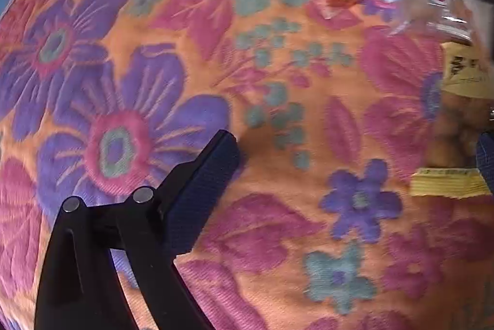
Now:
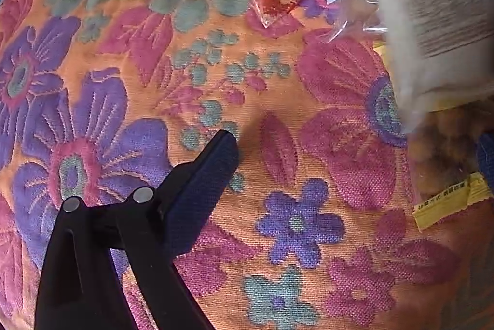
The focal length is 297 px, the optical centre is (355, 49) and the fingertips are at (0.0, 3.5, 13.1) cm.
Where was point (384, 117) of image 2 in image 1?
[435, 108]
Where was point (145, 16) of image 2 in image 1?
out of view
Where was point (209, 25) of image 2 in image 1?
[271, 12]
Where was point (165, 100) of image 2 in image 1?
[228, 79]
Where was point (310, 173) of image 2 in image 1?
[373, 153]
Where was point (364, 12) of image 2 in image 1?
[425, 13]
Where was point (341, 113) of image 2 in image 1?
[400, 101]
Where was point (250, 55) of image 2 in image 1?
[313, 43]
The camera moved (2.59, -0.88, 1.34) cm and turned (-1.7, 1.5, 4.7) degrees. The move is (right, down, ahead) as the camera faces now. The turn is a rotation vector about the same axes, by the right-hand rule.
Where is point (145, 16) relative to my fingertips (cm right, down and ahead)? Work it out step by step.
In image 1: out of view, so can't triangulate
Depth ≈ 14.2 cm
Right of the camera ≈ -12.3 cm
Down from the camera ≈ -1.9 cm
Offset = (right, down, depth) - fingertips = (-12.3, -1.9, 14.2) - (0.0, 3.5, 13.1) = (-12.3, -5.4, 1.1) cm
Between the fingers? no
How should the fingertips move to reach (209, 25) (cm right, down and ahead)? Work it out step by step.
In image 1: (271, 12)
Lens distortion: too large to triangulate
Depth ≈ 14.7 cm
Right of the camera ≈ -7.9 cm
Down from the camera ≈ -1.3 cm
Offset = (right, down, depth) - fingertips = (-7.9, -1.3, 14.7) - (0.0, 3.5, 13.1) = (-7.9, -4.8, 1.6) cm
Between the fingers? no
